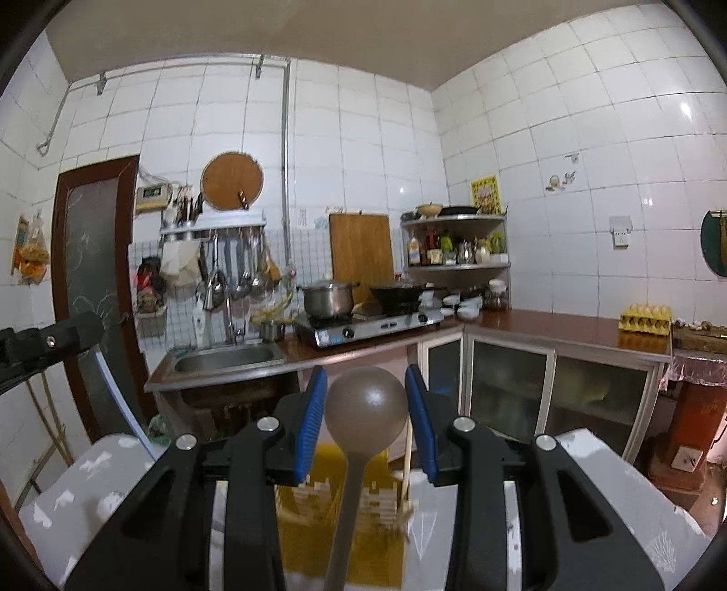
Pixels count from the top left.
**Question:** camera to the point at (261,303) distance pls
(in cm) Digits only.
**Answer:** 147.4

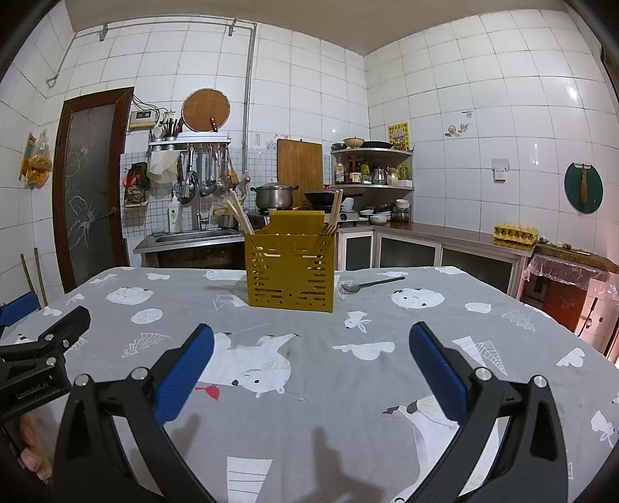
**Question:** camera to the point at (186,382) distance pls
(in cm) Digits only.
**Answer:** 7.3

